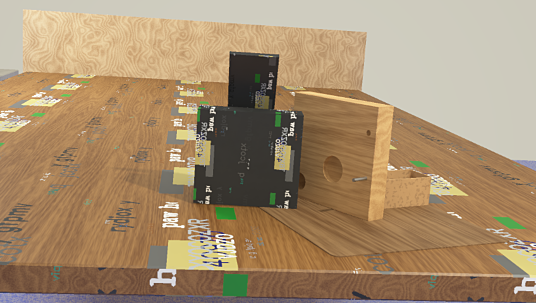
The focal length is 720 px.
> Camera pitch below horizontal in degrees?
11
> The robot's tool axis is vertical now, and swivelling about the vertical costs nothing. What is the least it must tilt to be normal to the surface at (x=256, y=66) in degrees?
56
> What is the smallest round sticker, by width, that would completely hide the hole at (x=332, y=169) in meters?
0.03
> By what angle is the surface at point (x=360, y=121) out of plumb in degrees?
0
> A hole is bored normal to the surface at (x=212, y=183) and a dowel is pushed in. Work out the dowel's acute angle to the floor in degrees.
0
